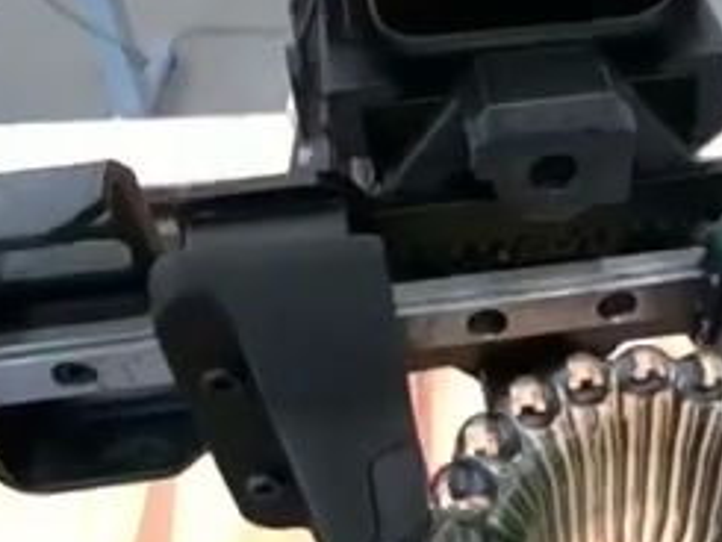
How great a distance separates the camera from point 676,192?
0.463 feet

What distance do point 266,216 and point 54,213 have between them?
0.029m

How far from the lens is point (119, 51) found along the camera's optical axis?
7.556 feet

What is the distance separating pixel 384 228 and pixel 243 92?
2.447 metres

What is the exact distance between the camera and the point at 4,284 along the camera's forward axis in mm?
148

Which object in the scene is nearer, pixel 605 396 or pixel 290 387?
pixel 605 396

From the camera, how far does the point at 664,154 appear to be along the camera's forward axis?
5.41 inches

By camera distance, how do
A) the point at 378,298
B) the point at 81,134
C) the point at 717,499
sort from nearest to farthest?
the point at 717,499
the point at 378,298
the point at 81,134

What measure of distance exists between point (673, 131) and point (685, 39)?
14mm

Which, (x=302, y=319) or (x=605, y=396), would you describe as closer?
(x=605, y=396)

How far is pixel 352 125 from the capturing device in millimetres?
143

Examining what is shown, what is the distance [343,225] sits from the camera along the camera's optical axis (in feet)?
0.447

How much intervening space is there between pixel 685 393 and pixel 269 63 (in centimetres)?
263.7

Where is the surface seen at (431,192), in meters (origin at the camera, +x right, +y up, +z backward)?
(0.011, 0.011, -0.145)

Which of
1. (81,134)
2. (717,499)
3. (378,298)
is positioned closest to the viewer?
(717,499)

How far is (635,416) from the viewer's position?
84mm

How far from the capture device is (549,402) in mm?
85

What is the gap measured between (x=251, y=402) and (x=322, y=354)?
0.013 meters

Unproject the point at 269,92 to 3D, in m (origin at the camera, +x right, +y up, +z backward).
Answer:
(-0.210, 0.439, -2.529)

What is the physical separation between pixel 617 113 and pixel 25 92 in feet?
8.551

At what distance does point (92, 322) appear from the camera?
14.8 cm

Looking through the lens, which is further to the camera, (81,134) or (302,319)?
(81,134)

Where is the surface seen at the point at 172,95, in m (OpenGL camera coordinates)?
(-0.448, 0.428, -2.561)
